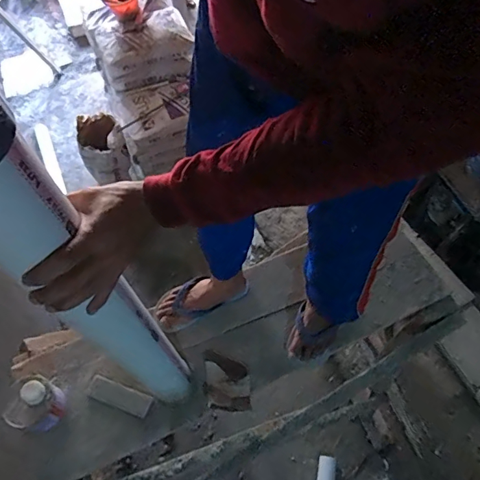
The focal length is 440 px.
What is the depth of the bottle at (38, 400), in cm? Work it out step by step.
Edges: (2, 413), (64, 413)
Actual span ≈ 13.3 cm
Span in pixels = 64 − 2 = 62 px
Depth = focal length × actual span / span in pixels = 440 × 13.3 / 62 = 94.4 cm
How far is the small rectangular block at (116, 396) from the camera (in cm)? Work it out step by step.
Edges: (88, 384), (150, 409)
Actual span ≈ 15.1 cm
Span in pixels = √((150 − 88)² + (409 − 384)²) = 67 px
Depth = focal length × actual span / span in pixels = 440 × 15.1 / 67 = 99.2 cm
